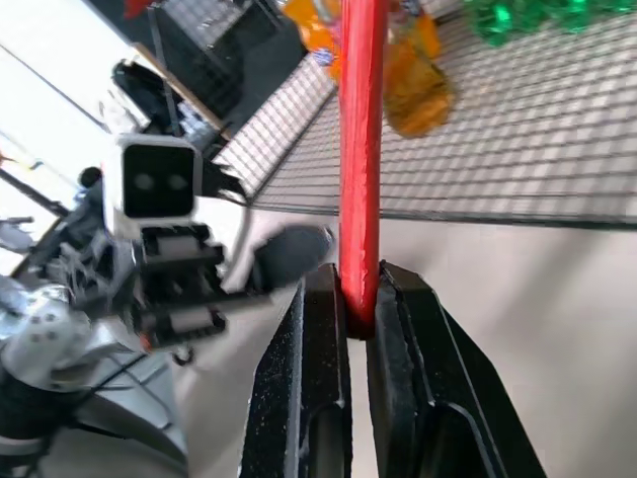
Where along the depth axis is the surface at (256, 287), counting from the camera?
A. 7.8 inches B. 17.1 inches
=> A. 7.8 inches
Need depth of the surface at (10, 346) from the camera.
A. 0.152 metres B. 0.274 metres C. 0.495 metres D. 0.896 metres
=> B. 0.274 metres
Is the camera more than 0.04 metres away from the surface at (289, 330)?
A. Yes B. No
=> A. Yes
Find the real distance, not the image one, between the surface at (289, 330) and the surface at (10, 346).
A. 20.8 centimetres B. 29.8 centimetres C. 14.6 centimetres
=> B. 29.8 centimetres
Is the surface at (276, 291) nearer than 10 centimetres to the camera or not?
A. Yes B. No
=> B. No
